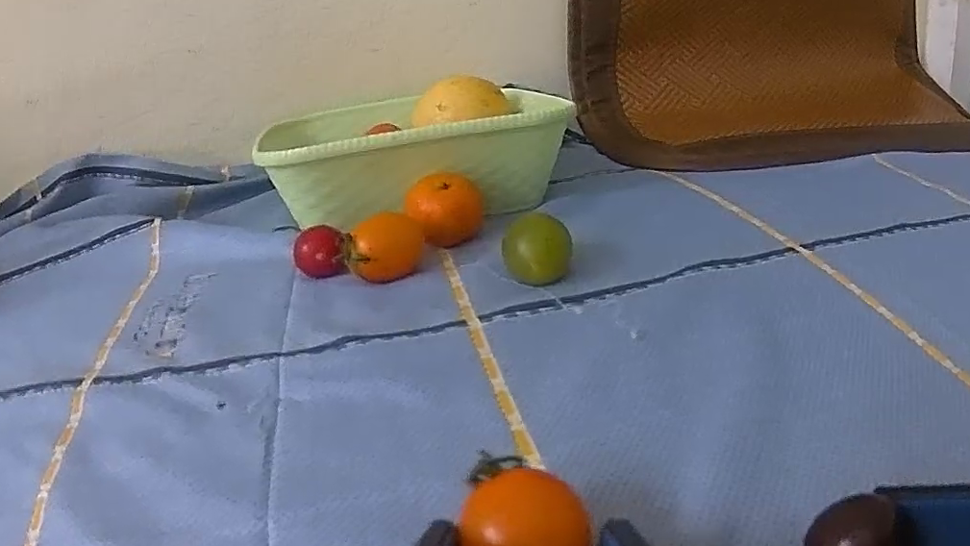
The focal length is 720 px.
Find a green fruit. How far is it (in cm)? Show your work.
Location: (537, 249)
Endpoints: (536, 210), (536, 286)
Size in the image = 286 − 210 = 76 px
True size ≈ 3.1 cm
Distance from the camera = focal length × true size ÷ size in the image = 720 × 3.1 ÷ 76 = 29.4 cm
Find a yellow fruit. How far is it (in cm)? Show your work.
Location: (462, 102)
Endpoints: (415, 104), (503, 92)
Size in the image = √((503 − 415)² + (104 − 92)²) = 89 px
True size ≈ 5.5 cm
Distance from the camera = focal length × true size ÷ size in the image = 720 × 5.5 ÷ 89 = 44.5 cm
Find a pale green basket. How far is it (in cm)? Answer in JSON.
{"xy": [417, 169], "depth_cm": 32.8}
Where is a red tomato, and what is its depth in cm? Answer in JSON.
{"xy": [321, 251], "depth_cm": 29.6}
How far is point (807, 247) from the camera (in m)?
0.31
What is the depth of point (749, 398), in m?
0.21
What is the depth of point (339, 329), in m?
0.26
